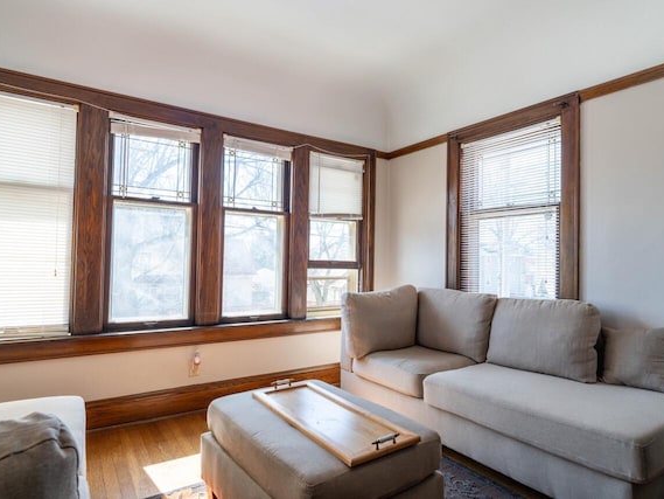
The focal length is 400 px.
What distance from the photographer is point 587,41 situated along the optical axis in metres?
2.63

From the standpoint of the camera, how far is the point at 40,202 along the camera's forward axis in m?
2.68

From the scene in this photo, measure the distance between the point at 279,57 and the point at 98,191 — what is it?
1.81 metres

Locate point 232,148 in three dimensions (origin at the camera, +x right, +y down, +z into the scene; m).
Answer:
(-0.84, -0.85, 3.40)

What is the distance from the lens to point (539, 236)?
2.93 metres

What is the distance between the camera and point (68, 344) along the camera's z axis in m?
2.71

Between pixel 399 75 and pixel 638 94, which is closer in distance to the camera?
pixel 638 94

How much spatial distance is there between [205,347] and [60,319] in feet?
3.30

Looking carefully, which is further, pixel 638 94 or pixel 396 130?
pixel 396 130

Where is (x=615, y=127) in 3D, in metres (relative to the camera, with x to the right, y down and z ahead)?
(1.83, -0.78, 2.51)

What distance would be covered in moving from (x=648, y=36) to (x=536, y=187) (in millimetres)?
1093

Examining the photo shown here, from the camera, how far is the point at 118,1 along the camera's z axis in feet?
8.83

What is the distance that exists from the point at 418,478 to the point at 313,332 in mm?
2228

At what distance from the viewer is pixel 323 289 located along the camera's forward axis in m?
3.94

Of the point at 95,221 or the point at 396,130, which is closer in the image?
the point at 95,221

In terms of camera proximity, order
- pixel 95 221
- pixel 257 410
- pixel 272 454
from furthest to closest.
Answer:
pixel 95 221, pixel 257 410, pixel 272 454

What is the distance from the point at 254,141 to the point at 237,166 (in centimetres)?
27

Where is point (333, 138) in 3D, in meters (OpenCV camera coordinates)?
(0.01, -1.10, 3.93)

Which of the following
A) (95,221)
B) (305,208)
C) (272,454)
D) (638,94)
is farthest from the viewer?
(305,208)

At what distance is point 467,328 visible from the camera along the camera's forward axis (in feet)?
9.47

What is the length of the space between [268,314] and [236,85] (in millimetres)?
2002

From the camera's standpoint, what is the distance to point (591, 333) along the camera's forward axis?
2.29 m

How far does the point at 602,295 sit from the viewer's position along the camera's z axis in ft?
8.34
